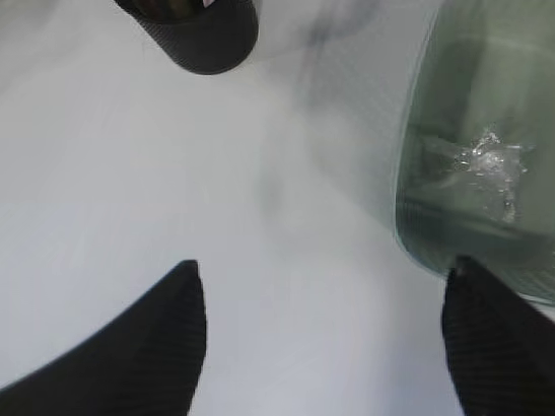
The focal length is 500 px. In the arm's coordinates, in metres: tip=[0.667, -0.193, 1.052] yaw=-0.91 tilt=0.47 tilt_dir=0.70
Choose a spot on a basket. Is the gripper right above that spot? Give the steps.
Basket: pixel (426, 197)
Spot straight below the gripper: (322, 213)
Error right in the image ~ 0.077 m
Error up in the image ~ 0.013 m
Image right, in the arm's axes = (cos(yaw), sin(yaw)) = (cos(-0.91), sin(-0.91)) = (0.614, -0.790)
Image up, in the arm's axes = (-sin(yaw), cos(yaw)) = (0.790, 0.614)
Move = error right * image right + error up * image up = 0.077 * (0.614, -0.790) + 0.013 * (0.790, 0.614) = (0.058, -0.053) m
Target = tip + move = (0.667, -0.193) + (0.058, -0.053) = (0.725, -0.246) m
Length of the move = sqrt(0.058**2 + (-0.053)**2) = 0.079 m
Lined up (within 0.02 m)? 0.079 >= 0.02, so no
